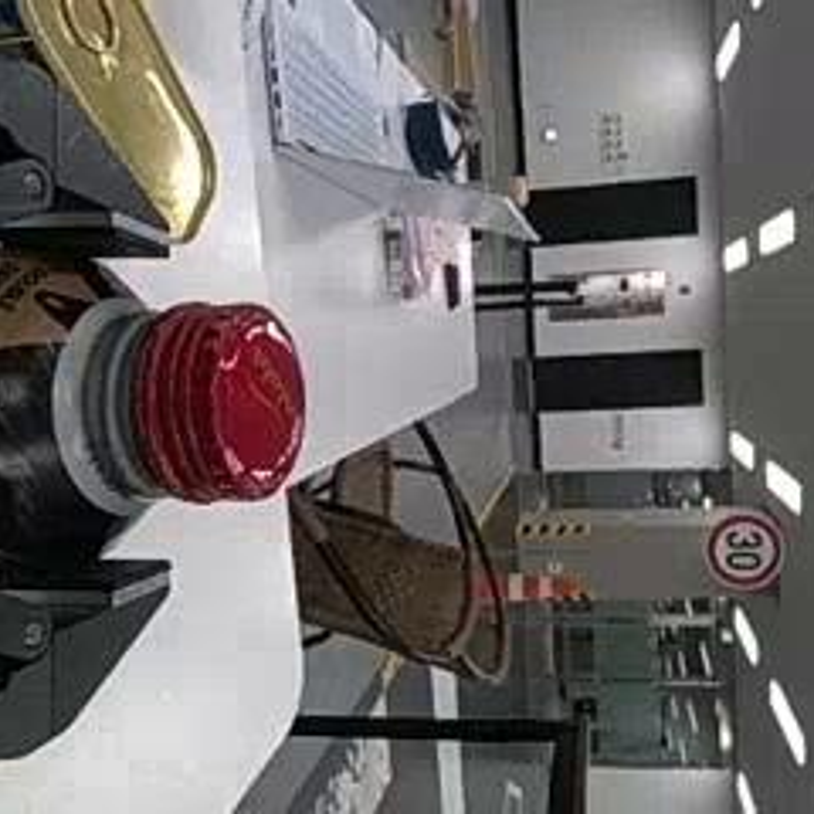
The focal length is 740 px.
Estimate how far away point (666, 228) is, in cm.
904.8
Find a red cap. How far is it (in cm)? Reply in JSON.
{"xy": [222, 374], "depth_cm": 12.7}
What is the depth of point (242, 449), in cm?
13.1
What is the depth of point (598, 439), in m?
9.649
